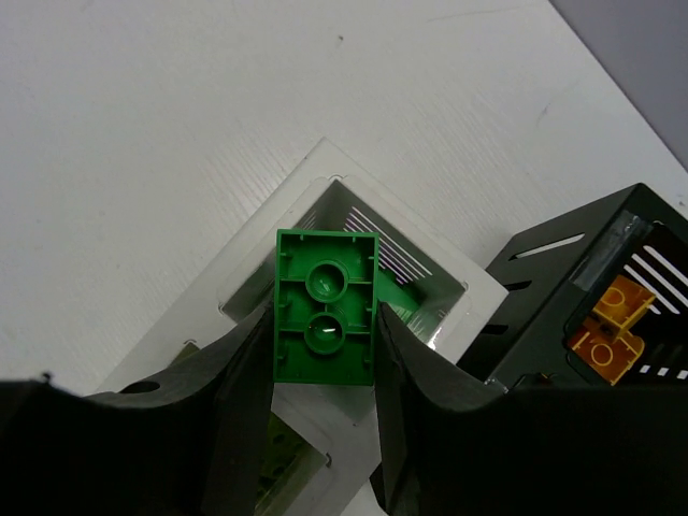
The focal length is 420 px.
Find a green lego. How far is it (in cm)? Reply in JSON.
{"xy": [325, 306], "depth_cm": 13.9}
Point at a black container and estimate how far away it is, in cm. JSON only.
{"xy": [602, 258], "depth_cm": 18.9}
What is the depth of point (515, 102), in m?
0.34
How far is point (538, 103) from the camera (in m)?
0.34
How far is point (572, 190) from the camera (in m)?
0.33
